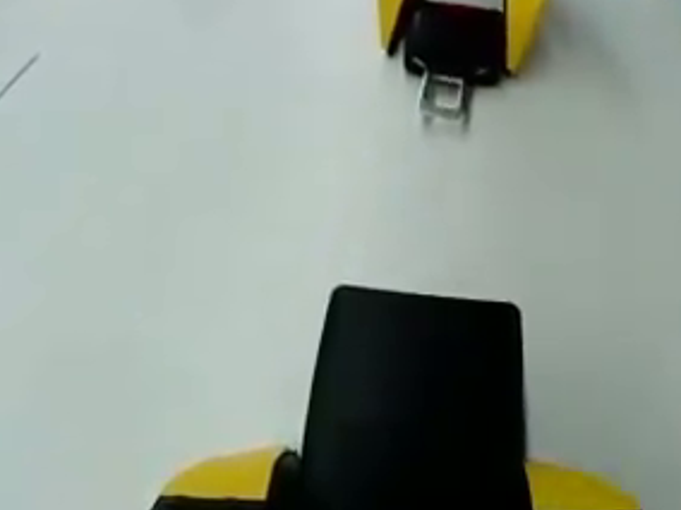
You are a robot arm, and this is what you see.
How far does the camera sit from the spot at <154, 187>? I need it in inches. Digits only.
8
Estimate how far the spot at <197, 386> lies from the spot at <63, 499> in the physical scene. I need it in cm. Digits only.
6
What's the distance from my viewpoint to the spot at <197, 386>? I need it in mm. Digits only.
146
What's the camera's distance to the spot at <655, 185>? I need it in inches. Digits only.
7
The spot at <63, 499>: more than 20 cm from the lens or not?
nope
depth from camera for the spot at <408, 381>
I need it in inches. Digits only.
4
